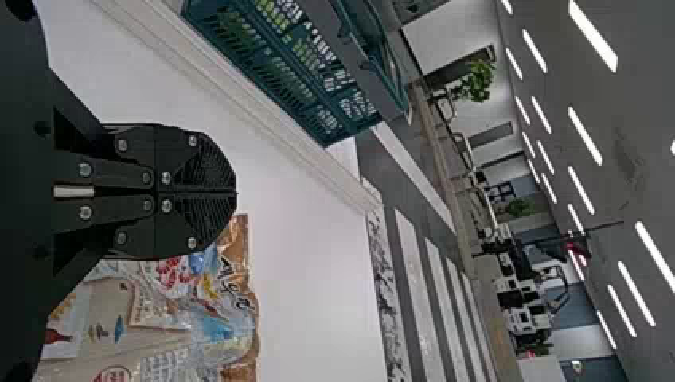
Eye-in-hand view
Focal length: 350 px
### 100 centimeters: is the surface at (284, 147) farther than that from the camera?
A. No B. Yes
A

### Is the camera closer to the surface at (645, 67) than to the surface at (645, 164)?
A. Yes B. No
A

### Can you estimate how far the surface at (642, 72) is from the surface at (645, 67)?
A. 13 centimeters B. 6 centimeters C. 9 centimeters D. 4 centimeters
C

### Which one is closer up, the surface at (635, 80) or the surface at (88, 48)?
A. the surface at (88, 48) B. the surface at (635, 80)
A

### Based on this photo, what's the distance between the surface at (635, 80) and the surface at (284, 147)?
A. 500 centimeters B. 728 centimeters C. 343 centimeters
A

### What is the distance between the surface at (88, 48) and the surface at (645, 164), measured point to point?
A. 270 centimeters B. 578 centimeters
B

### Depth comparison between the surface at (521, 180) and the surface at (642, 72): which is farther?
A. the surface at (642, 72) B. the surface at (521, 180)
B

